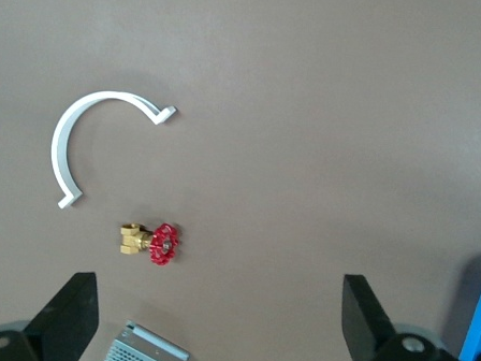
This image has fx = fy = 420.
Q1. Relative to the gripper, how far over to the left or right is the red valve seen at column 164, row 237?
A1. left by 9.1cm

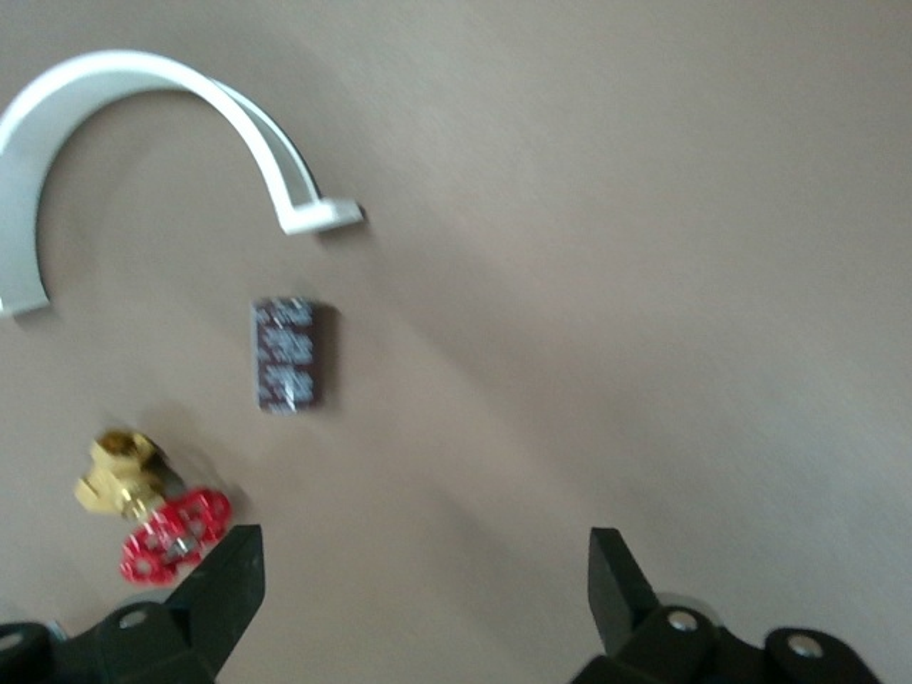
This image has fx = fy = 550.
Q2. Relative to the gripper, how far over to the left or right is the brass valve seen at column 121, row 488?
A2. left by 15.2cm

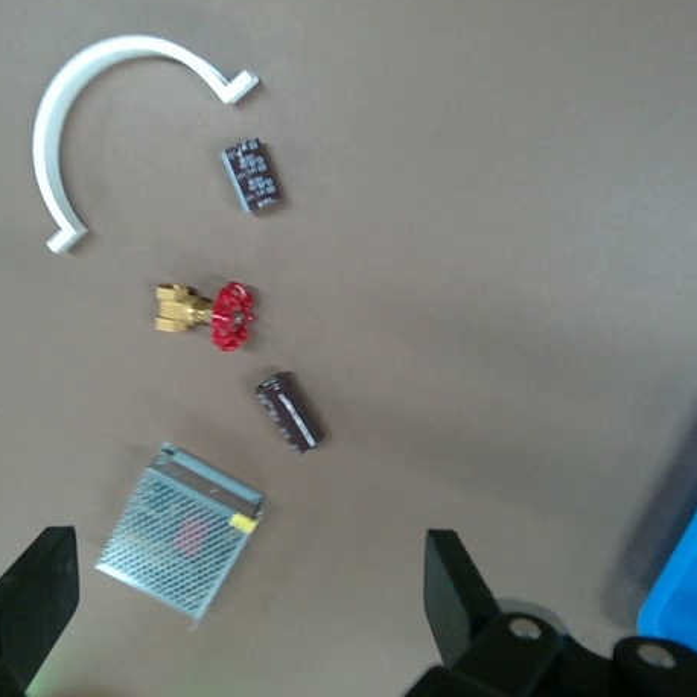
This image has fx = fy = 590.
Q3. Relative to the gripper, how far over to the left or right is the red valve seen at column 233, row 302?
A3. left by 3.0cm

